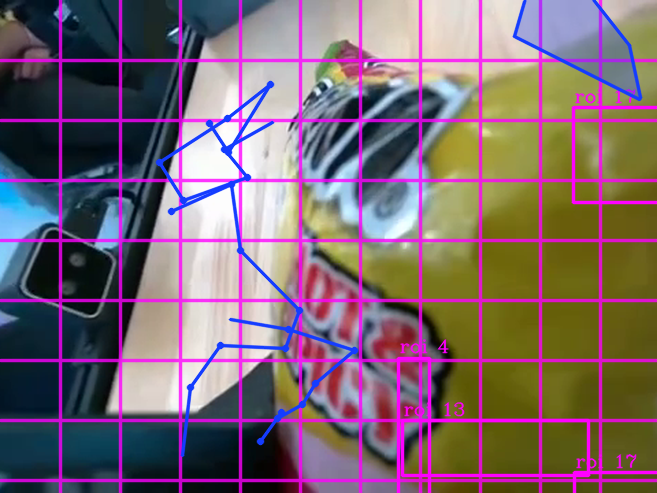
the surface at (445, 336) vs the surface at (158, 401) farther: The surface at (158, 401).
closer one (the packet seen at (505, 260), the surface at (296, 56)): The packet seen at (505, 260).
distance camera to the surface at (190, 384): 20.6 centimetres.
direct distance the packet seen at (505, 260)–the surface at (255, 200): 21.1 centimetres.
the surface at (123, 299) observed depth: 26.1 centimetres.
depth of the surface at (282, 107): 28.2 centimetres.
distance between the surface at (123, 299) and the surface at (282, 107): 15.0 centimetres.
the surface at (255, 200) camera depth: 24.9 centimetres.
